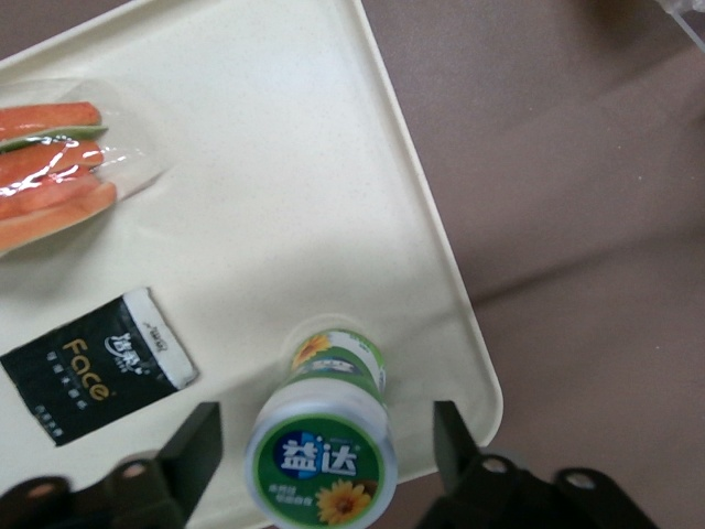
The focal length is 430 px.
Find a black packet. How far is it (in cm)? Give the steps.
Location: (114, 360)
Edge pixels: (75, 320), (123, 415)
Span in the image = sqrt((123 - 75)**2 + (415 - 320)**2) = 106 px
Physical span ~ 5.2 cm
Depth = focal length * physical span / span in the image = 430 * 5.2 / 106 = 21.1 cm
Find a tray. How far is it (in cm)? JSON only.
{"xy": [290, 223], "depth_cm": 21.5}
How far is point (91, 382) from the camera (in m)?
0.202
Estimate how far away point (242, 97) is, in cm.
20.5
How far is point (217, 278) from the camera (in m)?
0.221
